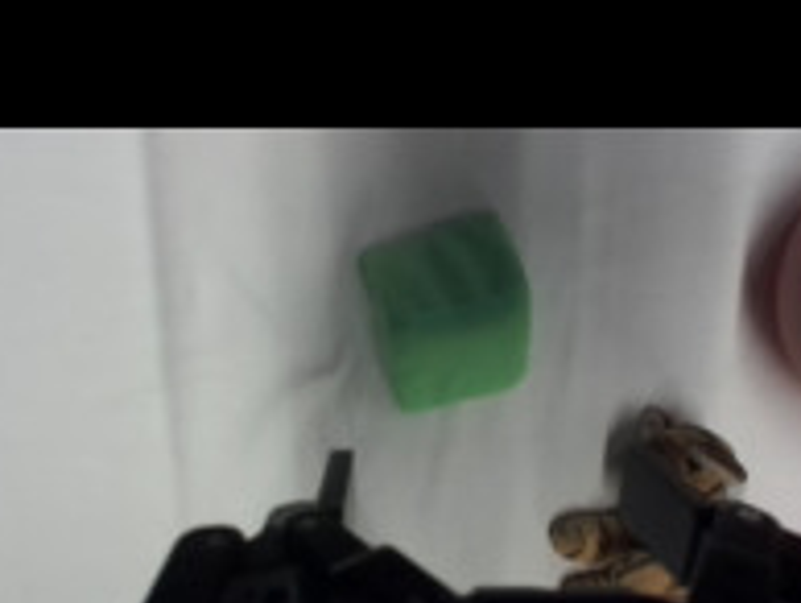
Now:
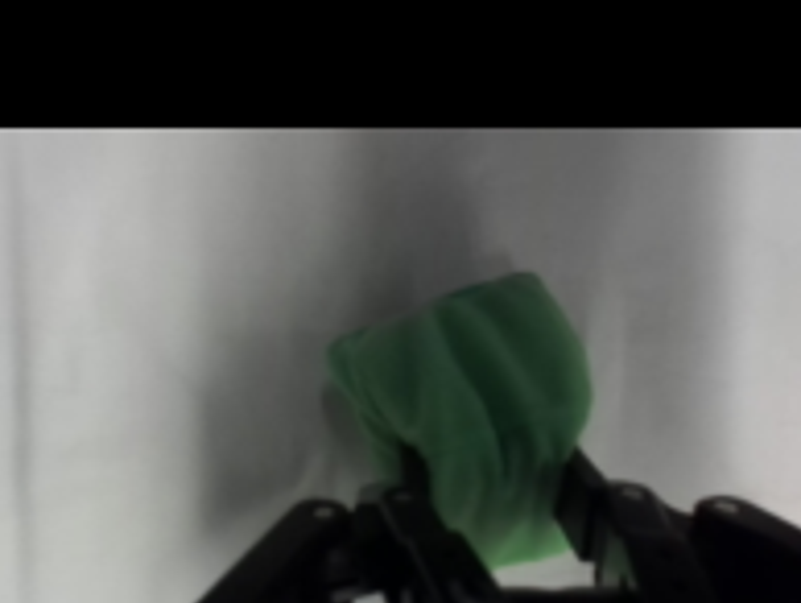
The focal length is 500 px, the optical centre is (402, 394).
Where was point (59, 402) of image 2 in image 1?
[190, 318]
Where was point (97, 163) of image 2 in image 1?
[201, 157]
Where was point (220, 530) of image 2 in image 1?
[292, 401]
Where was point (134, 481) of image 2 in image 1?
[238, 368]
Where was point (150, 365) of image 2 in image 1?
[243, 294]
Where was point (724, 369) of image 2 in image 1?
[657, 289]
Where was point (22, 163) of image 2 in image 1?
[156, 160]
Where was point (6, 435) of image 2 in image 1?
[161, 340]
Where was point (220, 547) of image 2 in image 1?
[293, 411]
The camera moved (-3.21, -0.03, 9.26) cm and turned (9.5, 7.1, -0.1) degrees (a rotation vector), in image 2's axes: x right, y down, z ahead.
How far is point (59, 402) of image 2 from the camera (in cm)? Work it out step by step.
Match in image 1: (190, 318)
Lens distortion: small
Without the rotation = (190, 318) rotated by (-9.5, -7.1, 0.1) degrees = (116, 399)
Disparity in x = 116 - 59 = 57 px
Pixels from centre = 116 - 402 = -286 px
Depth = (focal length · move right - pixels from centre · move ahead) / disparity = (500 · (-3.21) - (-286) · 9.26) / 57 = (-1605 - (-2648.36)) / 57 = 1043.36 / 57 = 18.3 cm
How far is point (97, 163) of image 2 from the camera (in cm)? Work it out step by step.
Match in image 1: (201, 157)
Lens distortion: small
Without the rotation = (201, 157) rotated by (-9.5, -7.1, 0.1) degrees = (141, 241)
Disparity in y = 241 - 163 = 78 px
Pixels from centre = 241 - 394 = -153 px
Depth = (focal length · move down - pixels from centre · move ahead) / disparity = (500 · (-0.03) - (-153) · 9.26) / 78 = (-15 - (-1416.78)) / 78 = 1401.78 / 78 = 18.0 cm
